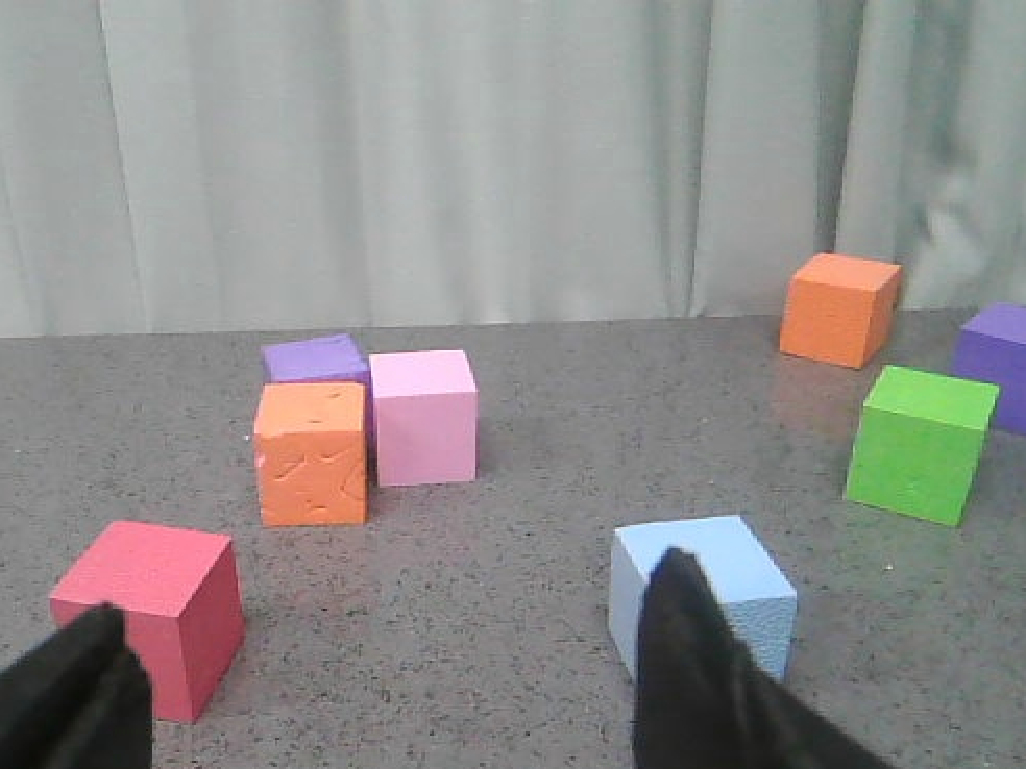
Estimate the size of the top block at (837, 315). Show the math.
Real size: about 7.9 cm
Edge pixels: (829, 360), (850, 256)
Size in pixels = sqrt((850 - 829)^2 + (360 - 256)^2) = 106 px
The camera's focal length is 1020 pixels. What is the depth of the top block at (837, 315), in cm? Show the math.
Distance from the camera = focal length * real size / size in pixels = 1020 * 7.9 / 106 = 76.0 cm
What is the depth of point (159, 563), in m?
0.452
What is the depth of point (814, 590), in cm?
52.0
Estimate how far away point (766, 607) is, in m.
0.425
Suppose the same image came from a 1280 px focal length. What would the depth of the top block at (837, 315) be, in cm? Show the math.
Distance from the camera = focal length * real size / size in pixels = 1280 * 7.9 / 106 = 95.4 cm
